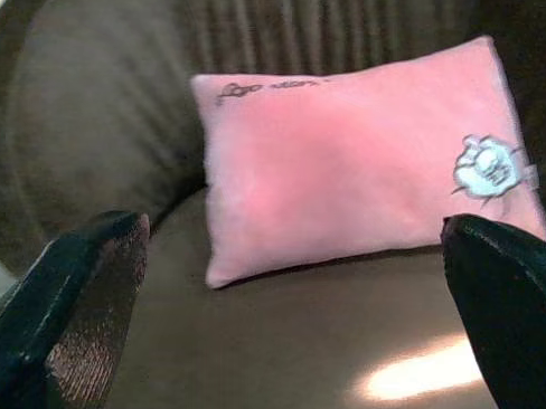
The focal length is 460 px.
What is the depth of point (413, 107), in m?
0.51
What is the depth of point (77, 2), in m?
0.51
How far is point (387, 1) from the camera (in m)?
0.59
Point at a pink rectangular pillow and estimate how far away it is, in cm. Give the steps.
Position in the image: (346, 162)
Edges: (207, 182), (522, 136)
Span in the image = sqrt((522 - 207)^2 + (182 - 136)^2) = 318 px
True span ≈ 36.7 cm
Distance = focal length * true span / span in the image = 460 * 36.7 / 318 = 53.1 cm
